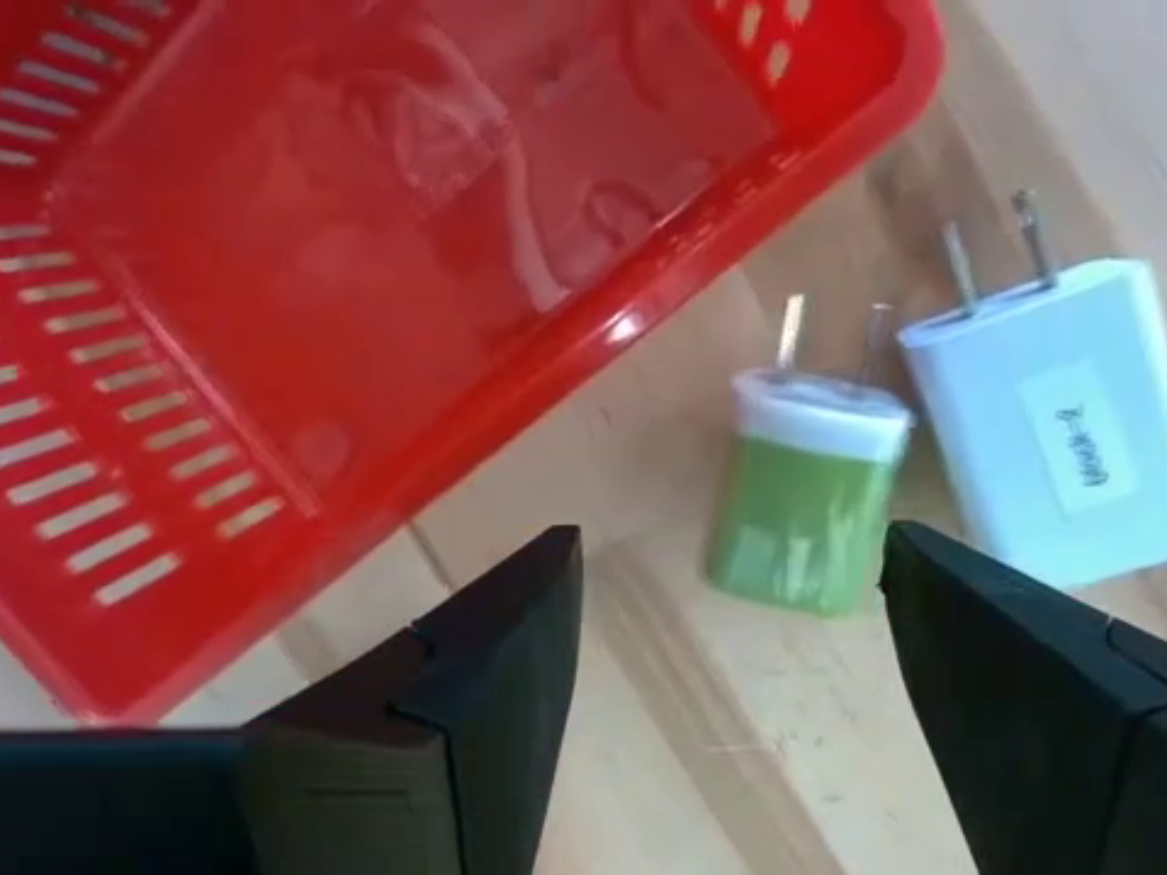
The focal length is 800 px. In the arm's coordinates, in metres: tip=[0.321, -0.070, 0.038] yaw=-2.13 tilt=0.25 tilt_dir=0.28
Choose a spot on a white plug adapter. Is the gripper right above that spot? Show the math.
White plug adapter: pixel (1066, 421)
Going straight down, the gripper lands at: (768, 514)
Gap right in the image ≈ 0.047 m
Gap up in the image ≈ 0.017 m
Image right, in the arm's axes = (cos(yaw), sin(yaw)) = (cos(-2.13), sin(-2.13)) = (-0.531, -0.848)
Image up, in the arm's axes = (-sin(yaw), cos(yaw)) = (0.848, -0.531)
Move = gap right · image right + gap up · image up = 0.047 · (-0.531, -0.848) + 0.017 · (0.848, -0.531) = (-0.011, -0.049) m
Target = tip + move = (0.321, -0.070) + (-0.011, -0.049) = (0.310, -0.119) m
Distance to move = √((-0.011)² + (-0.049)²) = 0.050 m
Lined up (within 0.02 m)? 0.050 ≥ 0.02, so no
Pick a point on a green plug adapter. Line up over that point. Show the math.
Green plug adapter: pixel (813, 501)
Going straight down, the gripper lands at: (768, 514)
Gap right in the image ≈ 0.008 m
Gap up in the image ≈ 0.003 m
Image right, in the arm's axes = (cos(yaw), sin(yaw)) = (cos(-2.13), sin(-2.13)) = (-0.531, -0.848)
Image up, in the arm's axes = (-sin(yaw), cos(yaw)) = (0.848, -0.531)
Move = gap right · image right + gap up · image up = 0.008 · (-0.531, -0.848) + 0.003 · (0.848, -0.531) = (-0.002, -0.008) m
Target = tip + move = (0.321, -0.070) + (-0.002, -0.008) = (0.319, -0.078) m
Distance to move = √((-0.002)² + (-0.008)²) = 0.008 m
Lined up before the move (within 0.02 m)? 0.008 < 0.02, so yes
